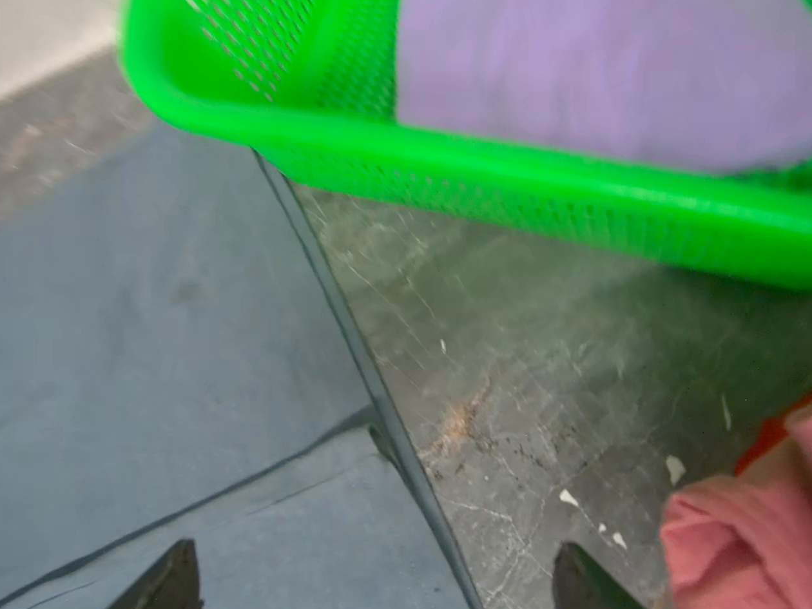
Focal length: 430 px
Sideways direction for the cloth at (626, 43) to reach alignment with the gripper, in image terms: left.
The cloth at (626, 43) is placed, relative to the green plastic basket at (260, 13), to the right in this shot.
The vertical direction in the image that takes the gripper away from the cloth at (626, 43) is down.
